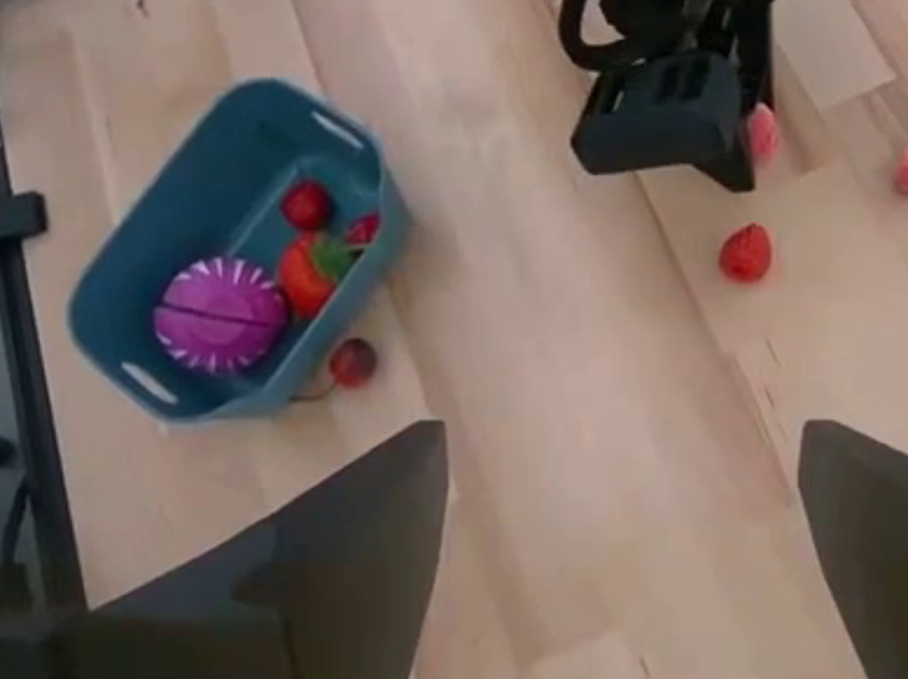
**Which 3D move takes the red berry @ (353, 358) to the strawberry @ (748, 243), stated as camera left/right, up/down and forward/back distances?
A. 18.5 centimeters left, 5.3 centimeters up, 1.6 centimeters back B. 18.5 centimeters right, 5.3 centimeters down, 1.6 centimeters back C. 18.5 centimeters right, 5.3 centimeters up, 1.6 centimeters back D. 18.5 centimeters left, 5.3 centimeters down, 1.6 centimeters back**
C.

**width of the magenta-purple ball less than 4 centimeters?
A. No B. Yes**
A.

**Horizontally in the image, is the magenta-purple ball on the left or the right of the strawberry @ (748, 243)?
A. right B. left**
B.

